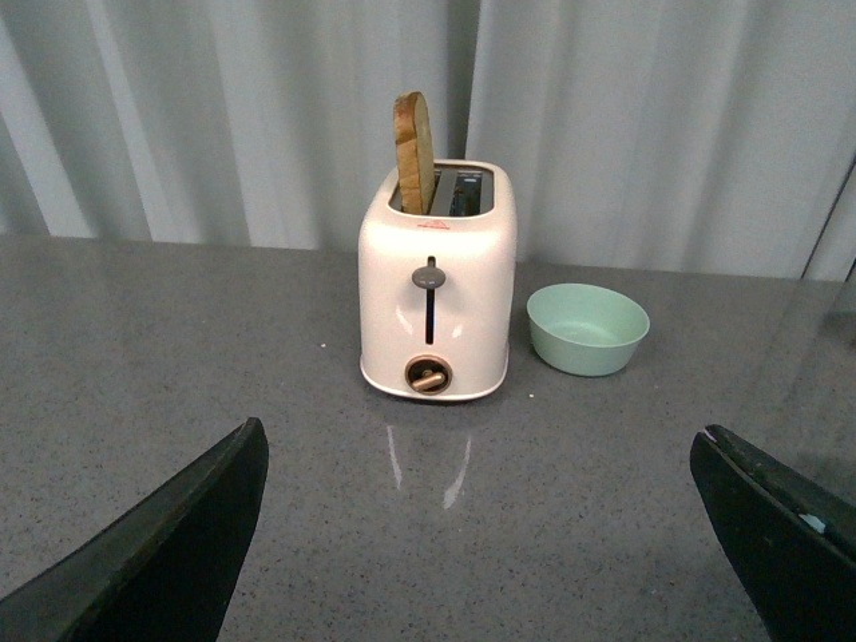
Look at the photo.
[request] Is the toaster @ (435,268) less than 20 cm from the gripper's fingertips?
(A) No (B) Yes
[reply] (A)
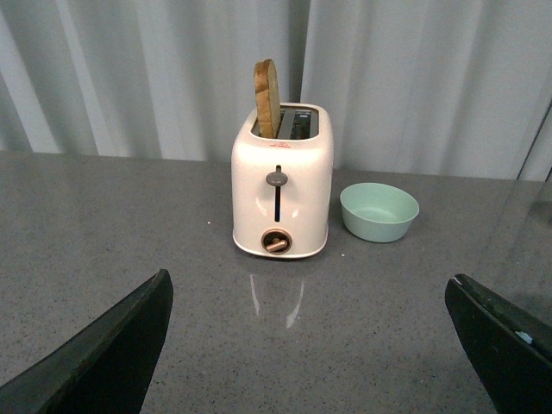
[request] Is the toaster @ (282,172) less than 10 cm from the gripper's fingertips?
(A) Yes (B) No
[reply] (B)
